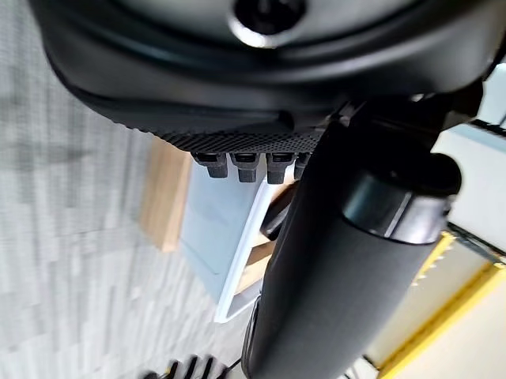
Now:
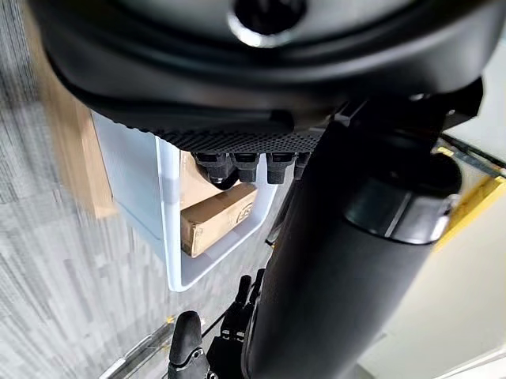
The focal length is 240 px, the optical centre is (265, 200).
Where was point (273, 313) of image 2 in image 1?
on the gripper
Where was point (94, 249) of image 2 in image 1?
[136, 281]
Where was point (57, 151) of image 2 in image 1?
[147, 197]
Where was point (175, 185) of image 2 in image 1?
[251, 234]
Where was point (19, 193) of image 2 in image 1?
[106, 225]
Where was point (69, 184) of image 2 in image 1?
[146, 222]
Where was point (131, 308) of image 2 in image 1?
[141, 349]
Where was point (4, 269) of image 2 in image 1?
[68, 286]
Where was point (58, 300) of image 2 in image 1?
[91, 325]
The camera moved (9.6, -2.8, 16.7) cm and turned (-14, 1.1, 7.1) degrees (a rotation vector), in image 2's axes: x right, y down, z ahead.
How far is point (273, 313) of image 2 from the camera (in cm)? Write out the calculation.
In image 1: it moves with the camera, so can't triangulate
Depth by eye ~ 6.8 cm
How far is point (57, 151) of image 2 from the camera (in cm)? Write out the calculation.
In image 1: (147, 197)
Lens distortion: small
With the camera's turn undone = (147, 197) rotated by (14, -1.1, -7.1) degrees = (135, 153)
Parallax in x = 135 - 57 = 78 px
Pixels from centre = 135 - 265 = -130 px
Depth = (focal length * move right - pixels from centre * move ahead) / parallax = (240 * 9.6 - (-130) * 16.7) / 78 = (2304 - (-2171)) / 78 = 4475 / 78 = 57.4 cm
